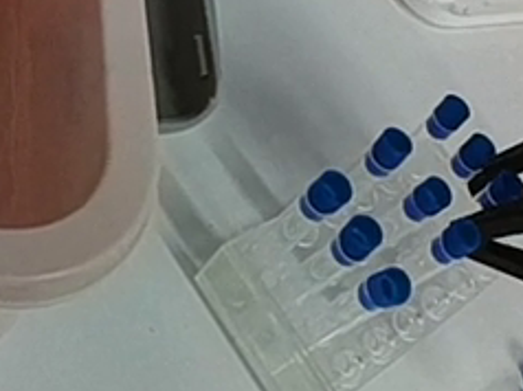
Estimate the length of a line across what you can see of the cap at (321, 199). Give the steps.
Actual size: about 1.9 cm
Edges: (306, 216), (346, 175)
Size in the image = sqrt((346 - 306)^2 + (216 - 175)^2) = 57 px
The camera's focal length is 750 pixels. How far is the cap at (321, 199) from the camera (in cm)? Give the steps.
Distance from the camera = focal length * actual size / size in the image = 750 * 1.9 / 57 = 25.0 cm
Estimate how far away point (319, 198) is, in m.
0.247
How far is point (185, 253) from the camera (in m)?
0.317
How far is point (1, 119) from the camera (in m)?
0.306
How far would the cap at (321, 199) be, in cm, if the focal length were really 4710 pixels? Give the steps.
Distance from the camera = focal length * actual size / size in the image = 4710 * 1.9 / 57 = 157.0 cm
